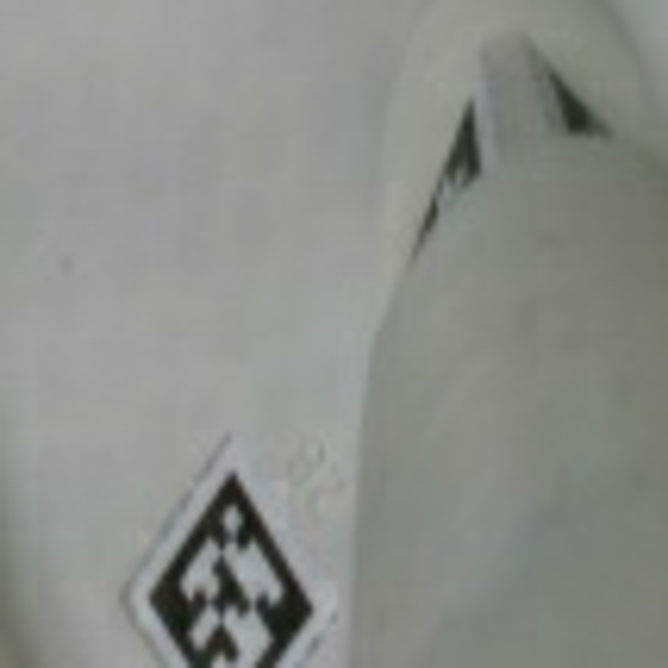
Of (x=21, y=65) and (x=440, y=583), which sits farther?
(x=21, y=65)

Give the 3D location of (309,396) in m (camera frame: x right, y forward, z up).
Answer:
(-0.004, 0.167, -0.006)

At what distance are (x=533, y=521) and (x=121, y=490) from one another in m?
0.121

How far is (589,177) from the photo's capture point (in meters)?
0.086

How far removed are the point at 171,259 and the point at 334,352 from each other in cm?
2.8

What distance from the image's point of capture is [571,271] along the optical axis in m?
0.076

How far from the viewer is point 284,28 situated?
6.10 inches

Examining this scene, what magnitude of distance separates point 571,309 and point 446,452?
1.1 centimetres

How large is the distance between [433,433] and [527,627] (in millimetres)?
17

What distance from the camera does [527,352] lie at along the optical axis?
0.073 metres

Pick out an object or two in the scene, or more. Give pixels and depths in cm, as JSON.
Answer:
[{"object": "disc", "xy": [115, 146], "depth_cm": 16.1}, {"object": "post", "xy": [614, 458], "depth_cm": 6.2}]

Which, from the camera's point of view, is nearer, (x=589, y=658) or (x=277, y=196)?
(x=589, y=658)

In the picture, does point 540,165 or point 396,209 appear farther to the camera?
point 396,209

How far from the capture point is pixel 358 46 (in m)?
0.154

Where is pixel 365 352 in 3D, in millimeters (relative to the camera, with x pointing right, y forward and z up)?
(5, 164, -2)

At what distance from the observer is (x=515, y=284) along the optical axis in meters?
0.079

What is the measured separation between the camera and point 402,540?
0.241 feet

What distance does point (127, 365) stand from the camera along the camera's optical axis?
0.551ft
